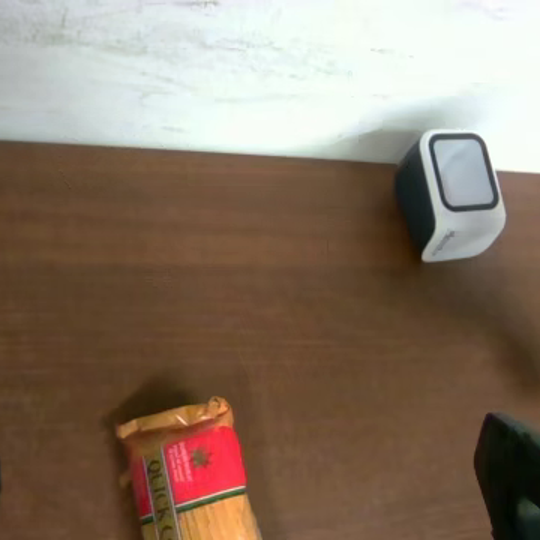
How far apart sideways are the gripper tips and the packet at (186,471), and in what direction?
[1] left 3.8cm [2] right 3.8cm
1

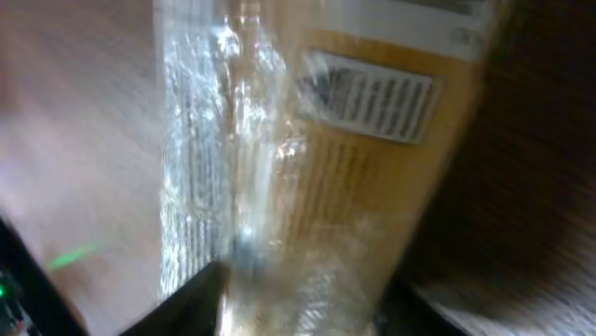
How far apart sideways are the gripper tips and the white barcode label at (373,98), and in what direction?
right 1.6cm

